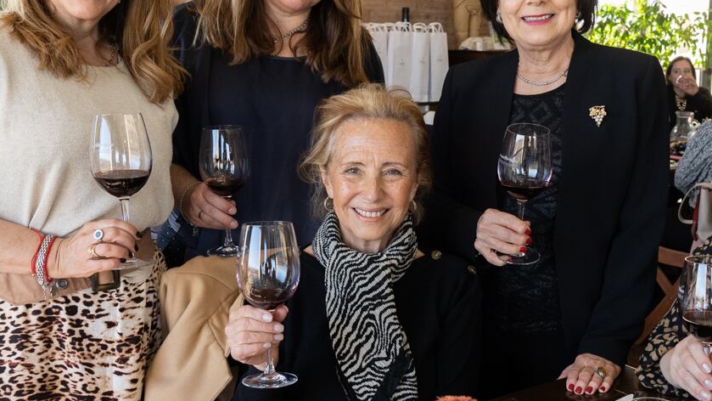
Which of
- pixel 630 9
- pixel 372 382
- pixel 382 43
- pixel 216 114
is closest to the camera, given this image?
pixel 372 382

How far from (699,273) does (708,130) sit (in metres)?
3.46

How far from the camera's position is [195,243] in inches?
94.8

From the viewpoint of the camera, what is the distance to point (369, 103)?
6.47ft

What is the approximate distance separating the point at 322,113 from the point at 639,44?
6.98 metres

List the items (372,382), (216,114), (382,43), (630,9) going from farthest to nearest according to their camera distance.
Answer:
(630,9) → (382,43) → (216,114) → (372,382)

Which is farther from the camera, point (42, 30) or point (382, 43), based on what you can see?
point (382, 43)

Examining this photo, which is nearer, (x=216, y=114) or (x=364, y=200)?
(x=364, y=200)

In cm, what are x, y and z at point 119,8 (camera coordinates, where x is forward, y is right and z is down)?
(206, -55, -45)

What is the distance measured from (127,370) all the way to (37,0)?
82 cm

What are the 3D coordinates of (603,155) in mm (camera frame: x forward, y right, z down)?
(2024, 597, -107)

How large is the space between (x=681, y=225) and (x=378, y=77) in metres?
2.54

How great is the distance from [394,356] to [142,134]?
0.68 metres

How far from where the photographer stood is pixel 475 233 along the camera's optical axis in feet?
6.60

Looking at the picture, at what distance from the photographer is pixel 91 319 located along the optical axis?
74.5 inches

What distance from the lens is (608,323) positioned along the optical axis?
198 cm

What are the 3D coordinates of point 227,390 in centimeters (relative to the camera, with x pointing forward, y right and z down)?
(206, -29, 44)

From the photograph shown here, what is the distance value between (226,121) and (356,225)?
58cm

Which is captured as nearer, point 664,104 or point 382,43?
point 664,104

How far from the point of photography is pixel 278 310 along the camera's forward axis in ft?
4.91

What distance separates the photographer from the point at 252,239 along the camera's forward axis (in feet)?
4.65

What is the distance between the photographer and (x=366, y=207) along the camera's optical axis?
74.9 inches

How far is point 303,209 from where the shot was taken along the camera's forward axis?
2342 mm
